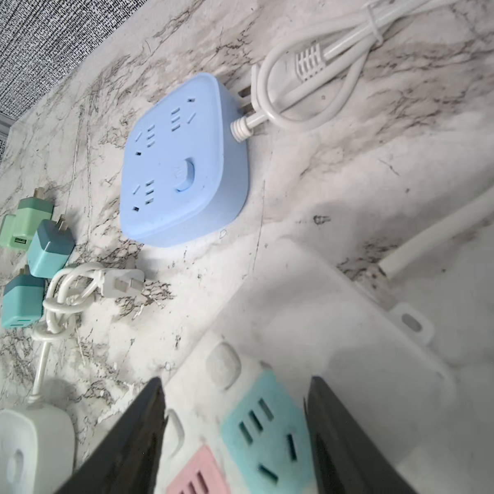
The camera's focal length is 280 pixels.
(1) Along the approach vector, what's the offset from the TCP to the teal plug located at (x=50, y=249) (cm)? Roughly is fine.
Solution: 18 cm
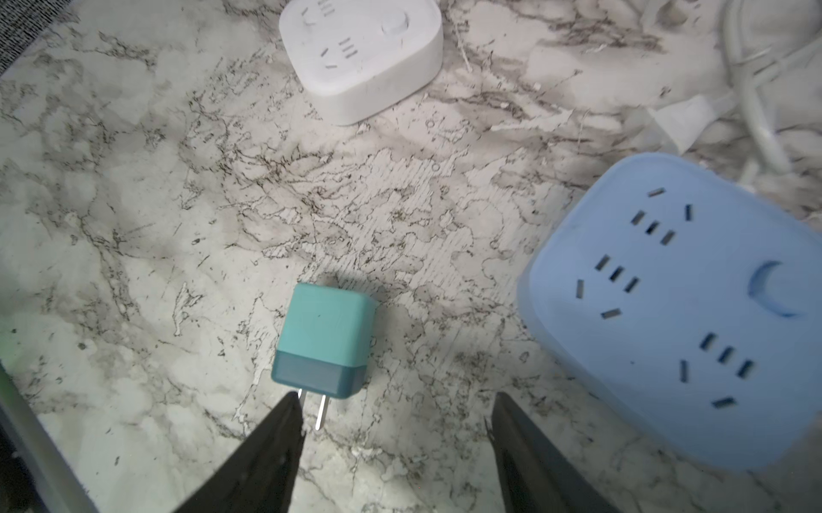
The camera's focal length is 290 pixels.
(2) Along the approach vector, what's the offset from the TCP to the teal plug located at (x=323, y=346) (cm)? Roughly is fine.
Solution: 4 cm
